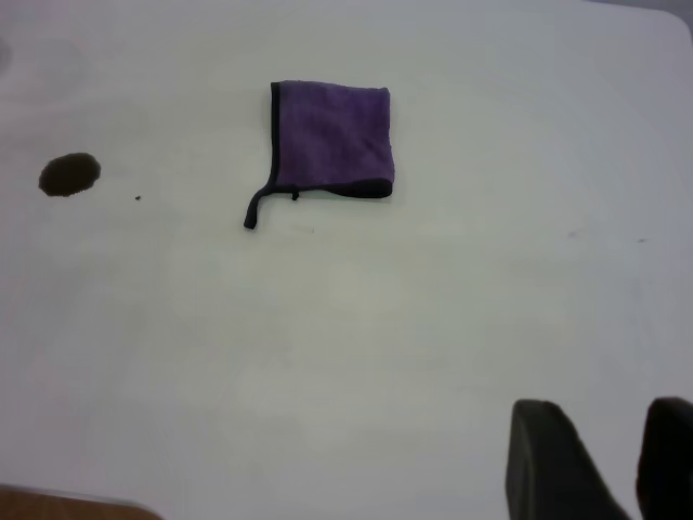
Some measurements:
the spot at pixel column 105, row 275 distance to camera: 52.7cm
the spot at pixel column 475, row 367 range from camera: 49.9cm
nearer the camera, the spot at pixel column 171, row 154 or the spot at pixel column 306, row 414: The spot at pixel column 306, row 414
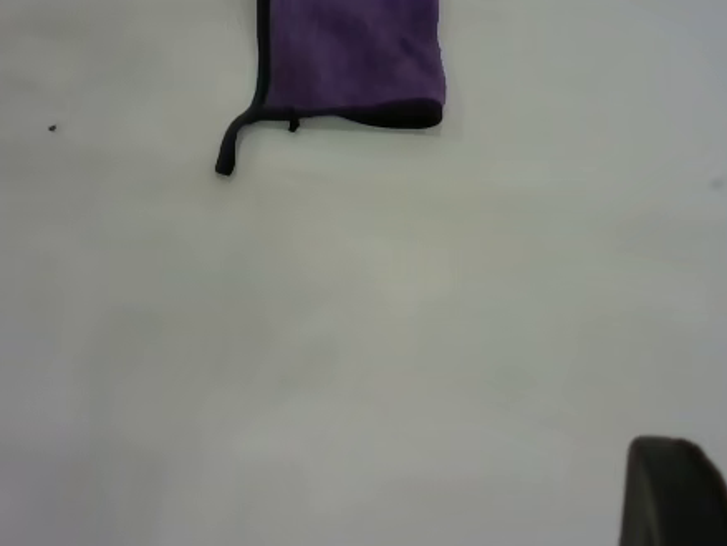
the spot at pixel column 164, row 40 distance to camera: 59.3cm
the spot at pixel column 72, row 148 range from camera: 55.6cm
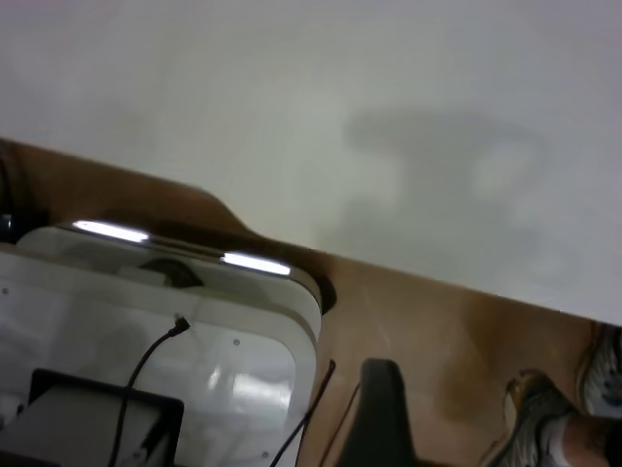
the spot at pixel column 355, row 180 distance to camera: 44.7cm
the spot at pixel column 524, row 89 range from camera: 42.7cm
